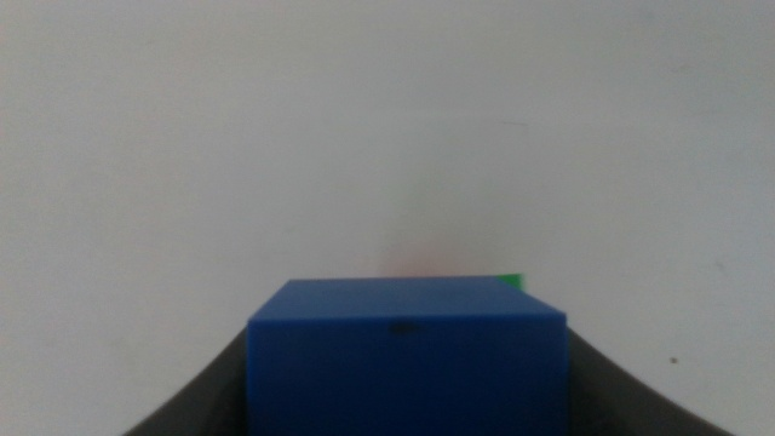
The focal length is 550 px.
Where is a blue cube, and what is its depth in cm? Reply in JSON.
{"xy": [389, 356], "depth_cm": 9.0}
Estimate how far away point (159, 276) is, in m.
0.290
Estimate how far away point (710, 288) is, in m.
0.316
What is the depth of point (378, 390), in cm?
8.9
